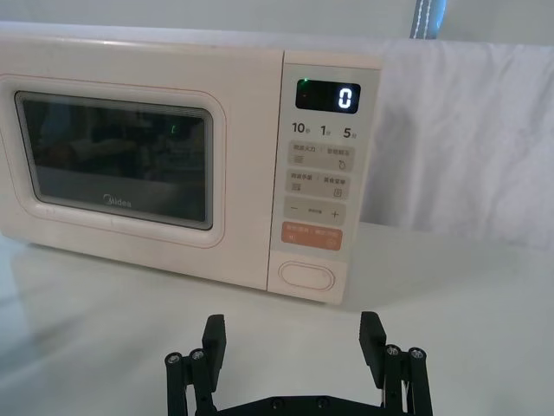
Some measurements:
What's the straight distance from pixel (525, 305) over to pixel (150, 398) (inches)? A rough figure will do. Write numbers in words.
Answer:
seventeen inches
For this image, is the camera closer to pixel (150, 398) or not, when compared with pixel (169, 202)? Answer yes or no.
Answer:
yes
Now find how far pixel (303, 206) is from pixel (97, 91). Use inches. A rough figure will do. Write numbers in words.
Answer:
nine inches
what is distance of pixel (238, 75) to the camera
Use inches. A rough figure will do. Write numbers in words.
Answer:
twelve inches
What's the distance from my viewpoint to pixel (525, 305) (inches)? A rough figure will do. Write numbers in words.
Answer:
sixteen inches
